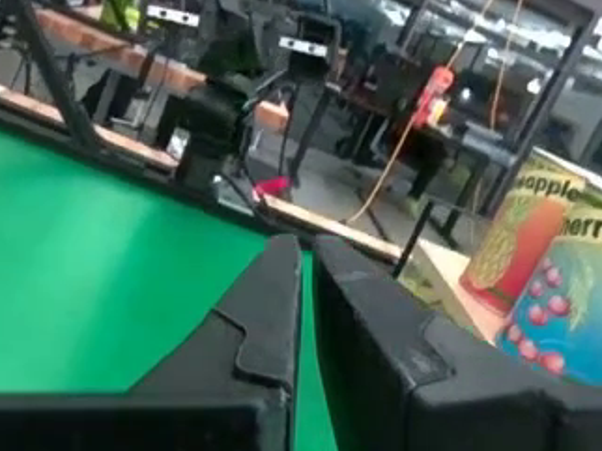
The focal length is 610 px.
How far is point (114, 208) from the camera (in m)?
0.674
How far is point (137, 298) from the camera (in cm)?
52.1
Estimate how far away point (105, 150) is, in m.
0.768
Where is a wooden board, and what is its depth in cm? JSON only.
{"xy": [124, 49], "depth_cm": 176.9}
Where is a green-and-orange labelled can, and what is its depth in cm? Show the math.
Pixel: (548, 184)
Opposite edges: (478, 298), (564, 161)
Size in pixels = sqrt((564 - 478)^2 + (298 - 161)^2) = 162 px
Physical size ≈ 9.9 cm
Depth = focal length * physical size / size in pixels = 610 * 9.9 / 162 = 37.3 cm
